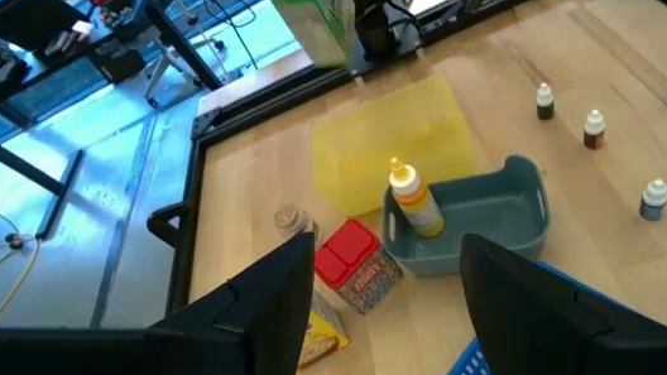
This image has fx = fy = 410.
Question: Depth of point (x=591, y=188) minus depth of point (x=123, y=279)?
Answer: Looks like -1.62 m.

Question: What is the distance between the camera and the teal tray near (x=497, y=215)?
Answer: Somewhere near 0.43 m.

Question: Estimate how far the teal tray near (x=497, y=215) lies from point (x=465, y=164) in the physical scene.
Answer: Close to 0.08 m.

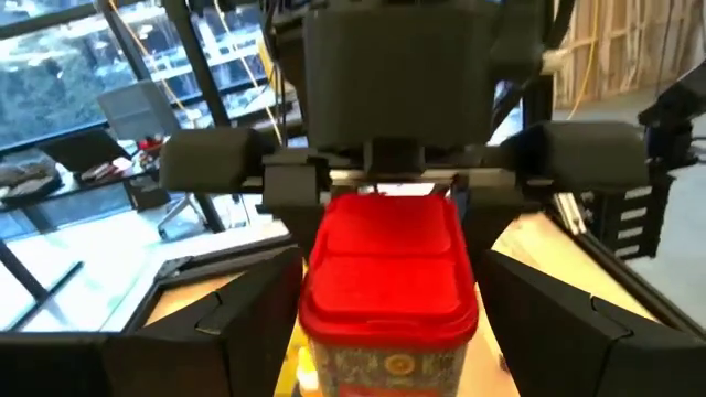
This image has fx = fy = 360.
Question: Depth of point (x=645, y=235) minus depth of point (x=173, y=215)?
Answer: Looks like -2.31 m.

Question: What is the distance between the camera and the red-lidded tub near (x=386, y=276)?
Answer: Somewhere near 0.10 m.

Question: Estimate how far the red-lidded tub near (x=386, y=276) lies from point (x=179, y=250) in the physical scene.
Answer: Close to 0.79 m.

